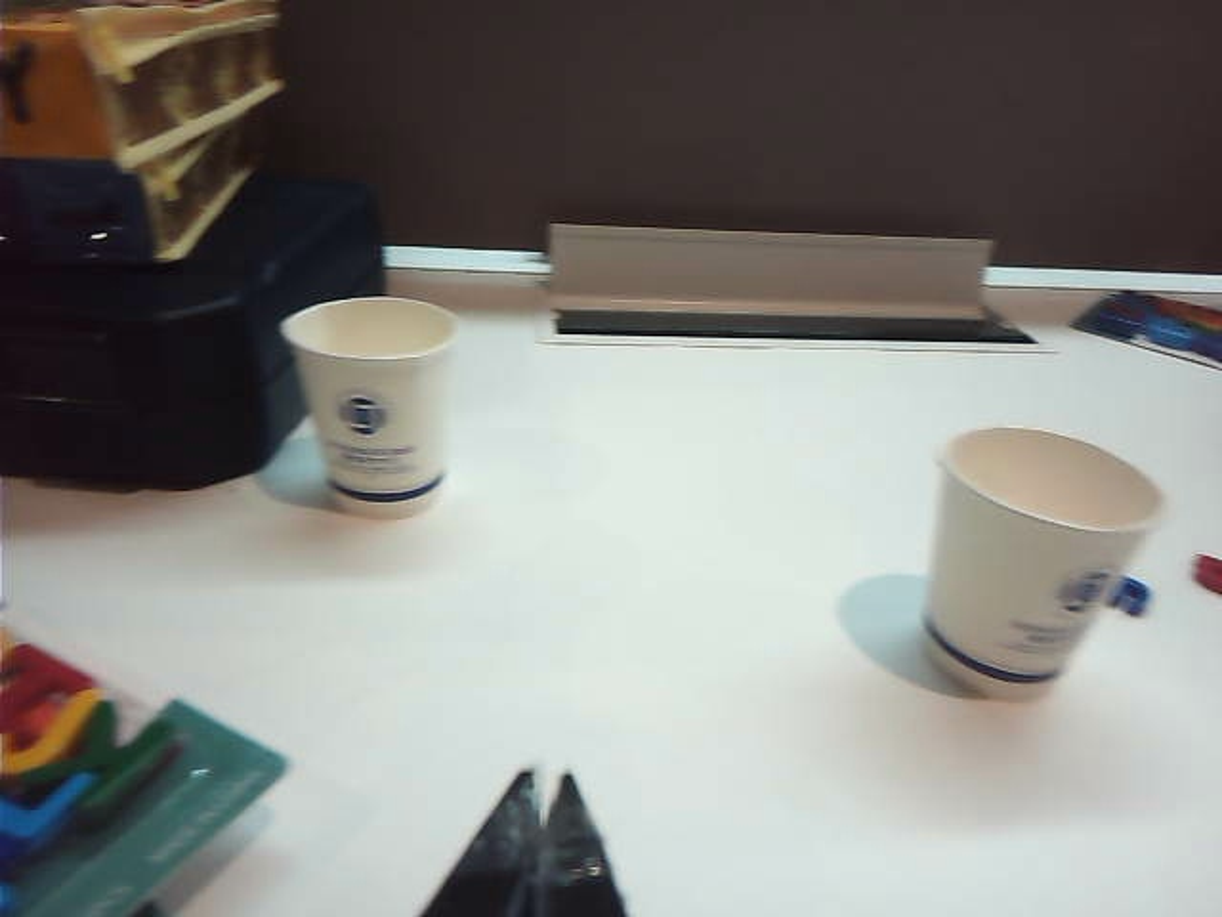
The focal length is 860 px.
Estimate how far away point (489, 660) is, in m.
0.327
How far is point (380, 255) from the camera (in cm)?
58.9
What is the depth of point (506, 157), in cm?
67.2
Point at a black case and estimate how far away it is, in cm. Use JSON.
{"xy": [146, 377], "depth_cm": 37.7}
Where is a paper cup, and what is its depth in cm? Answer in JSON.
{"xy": [388, 402], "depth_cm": 36.5}
